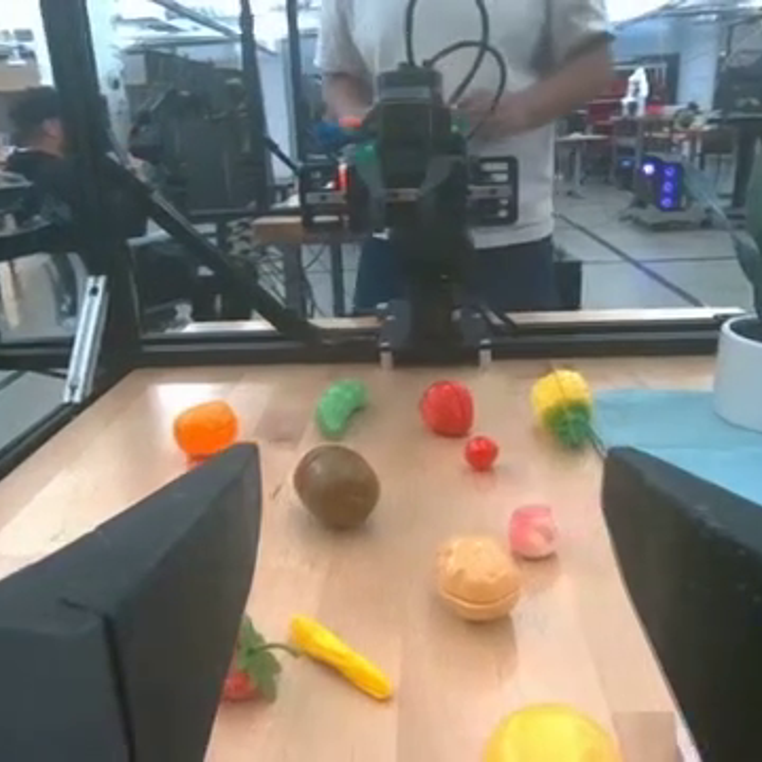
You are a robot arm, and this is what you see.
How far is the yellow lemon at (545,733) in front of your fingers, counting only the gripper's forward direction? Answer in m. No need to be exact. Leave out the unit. 0.09
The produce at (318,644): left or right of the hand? left
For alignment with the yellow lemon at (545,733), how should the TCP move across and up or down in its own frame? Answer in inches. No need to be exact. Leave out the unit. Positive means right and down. +2, +6
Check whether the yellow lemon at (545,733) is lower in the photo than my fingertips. yes
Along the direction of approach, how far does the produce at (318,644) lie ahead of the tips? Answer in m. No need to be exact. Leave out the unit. 0.18
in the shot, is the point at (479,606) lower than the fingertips yes
